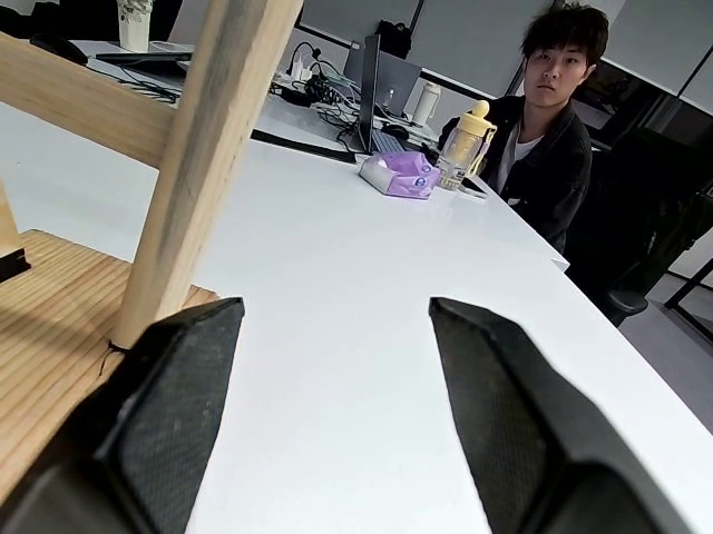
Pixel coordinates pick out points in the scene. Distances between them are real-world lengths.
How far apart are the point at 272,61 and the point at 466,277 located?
36.0cm

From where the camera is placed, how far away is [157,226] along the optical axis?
0.460ft

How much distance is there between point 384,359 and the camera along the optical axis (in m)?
0.264

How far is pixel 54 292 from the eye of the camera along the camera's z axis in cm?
18.5

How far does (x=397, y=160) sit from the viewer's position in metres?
0.600

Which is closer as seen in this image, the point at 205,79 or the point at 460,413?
the point at 460,413

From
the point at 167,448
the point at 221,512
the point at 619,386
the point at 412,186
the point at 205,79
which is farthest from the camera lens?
the point at 412,186

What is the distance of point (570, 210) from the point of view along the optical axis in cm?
93.0

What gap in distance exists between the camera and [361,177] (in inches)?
25.03

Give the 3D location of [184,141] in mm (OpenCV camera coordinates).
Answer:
(-60, -53, 124)

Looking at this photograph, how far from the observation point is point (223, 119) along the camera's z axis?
121 millimetres

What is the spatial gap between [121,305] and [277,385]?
10.0cm

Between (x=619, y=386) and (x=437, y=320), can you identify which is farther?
(x=619, y=386)

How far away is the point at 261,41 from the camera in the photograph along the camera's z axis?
111 mm

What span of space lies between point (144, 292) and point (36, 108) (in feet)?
0.257

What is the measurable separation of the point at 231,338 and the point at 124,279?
163 millimetres

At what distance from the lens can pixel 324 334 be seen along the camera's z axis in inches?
10.54

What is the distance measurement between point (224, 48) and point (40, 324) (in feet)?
0.520

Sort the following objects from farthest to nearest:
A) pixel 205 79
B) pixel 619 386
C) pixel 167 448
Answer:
pixel 619 386
pixel 205 79
pixel 167 448

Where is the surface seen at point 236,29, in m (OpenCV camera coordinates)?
(-0.035, -0.082, 0.108)

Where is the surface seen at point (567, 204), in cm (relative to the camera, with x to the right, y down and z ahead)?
(59.7, -22.3, 92.2)

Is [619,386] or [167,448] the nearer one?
[167,448]
